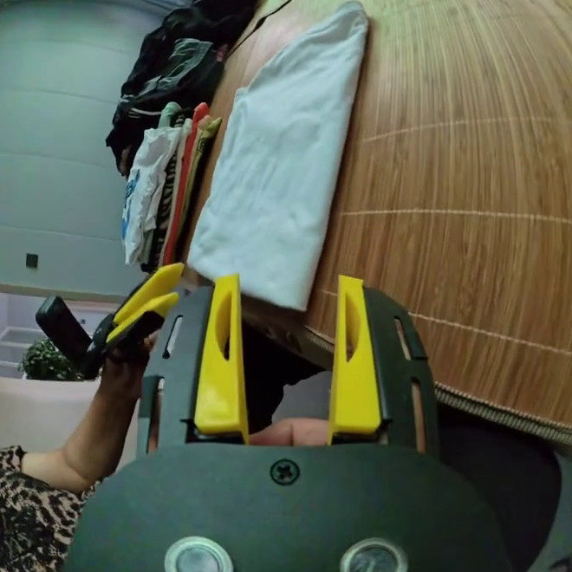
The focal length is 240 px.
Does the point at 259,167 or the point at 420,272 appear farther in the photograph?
the point at 259,167

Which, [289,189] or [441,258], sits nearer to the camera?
[441,258]

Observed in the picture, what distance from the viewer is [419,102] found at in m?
0.14

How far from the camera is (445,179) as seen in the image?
129mm

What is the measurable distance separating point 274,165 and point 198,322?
225 millimetres

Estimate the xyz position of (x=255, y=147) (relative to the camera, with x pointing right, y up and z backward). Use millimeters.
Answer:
(-43, 188, -298)

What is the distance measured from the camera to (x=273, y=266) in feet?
0.76

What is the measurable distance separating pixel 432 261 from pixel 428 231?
0.064ft

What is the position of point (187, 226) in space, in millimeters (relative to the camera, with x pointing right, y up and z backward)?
(-239, 144, -550)

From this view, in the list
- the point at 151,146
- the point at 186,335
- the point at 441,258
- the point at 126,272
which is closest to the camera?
the point at 186,335

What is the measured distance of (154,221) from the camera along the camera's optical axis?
491 millimetres

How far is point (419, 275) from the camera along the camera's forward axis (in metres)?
0.14

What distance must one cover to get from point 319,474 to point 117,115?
1318 millimetres

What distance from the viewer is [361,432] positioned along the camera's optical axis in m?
0.06

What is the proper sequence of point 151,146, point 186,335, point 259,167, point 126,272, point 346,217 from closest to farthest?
point 186,335 < point 346,217 < point 259,167 < point 151,146 < point 126,272

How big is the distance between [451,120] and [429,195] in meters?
0.06

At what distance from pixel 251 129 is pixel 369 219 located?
10.22 inches

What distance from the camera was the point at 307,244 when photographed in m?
0.20

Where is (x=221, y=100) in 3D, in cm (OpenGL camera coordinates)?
(-18.3, 51.5, -54.6)

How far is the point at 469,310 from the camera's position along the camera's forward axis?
111 millimetres

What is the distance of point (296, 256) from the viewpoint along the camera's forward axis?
20.6cm

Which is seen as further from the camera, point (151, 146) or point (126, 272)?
point (126, 272)

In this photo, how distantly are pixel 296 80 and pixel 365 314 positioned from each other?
322 mm
